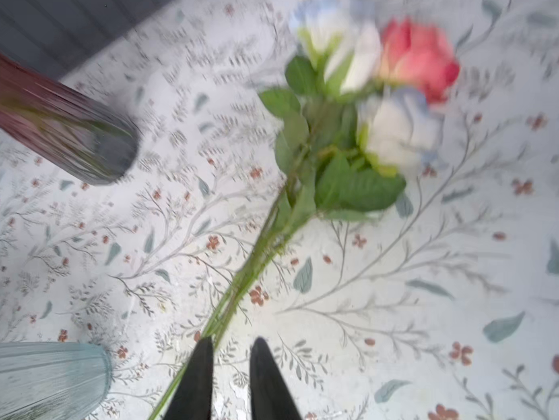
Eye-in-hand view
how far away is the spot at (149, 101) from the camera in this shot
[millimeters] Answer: It's about 378 mm away.
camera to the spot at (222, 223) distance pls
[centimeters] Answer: It's roughly 30.6 cm from the lens.
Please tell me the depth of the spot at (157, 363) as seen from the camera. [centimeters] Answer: It's about 28.6 cm away.
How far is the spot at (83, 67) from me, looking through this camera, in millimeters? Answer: Approximately 439 mm.
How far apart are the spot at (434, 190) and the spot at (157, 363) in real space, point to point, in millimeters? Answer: It comes to 322 mm.
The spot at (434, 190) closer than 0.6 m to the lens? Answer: yes
